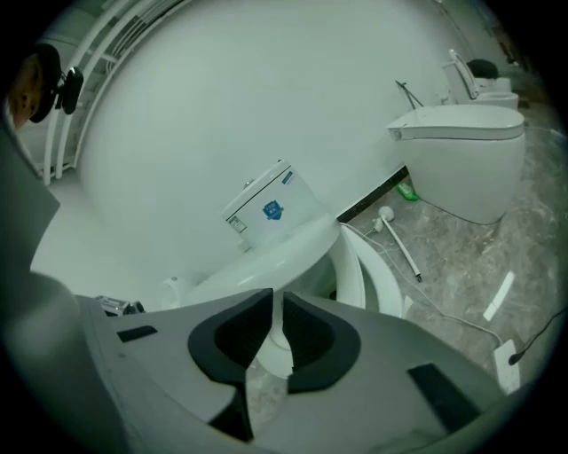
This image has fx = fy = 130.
the point at (201, 131) z-depth (cm) = 67.3
dist the point at (201, 131) to the point at (344, 185) (cm) = 103.1
depth of the point at (374, 147) (cm) = 78.3
measured depth of the point at (343, 123) (cm) = 71.7
spatial distance the point at (297, 211) to the point at (337, 160) (cm) = 59.5
the point at (371, 193) distance from viewpoint (cm) = 92.9
camera-to-point at (344, 185) distance (cm) = 89.6
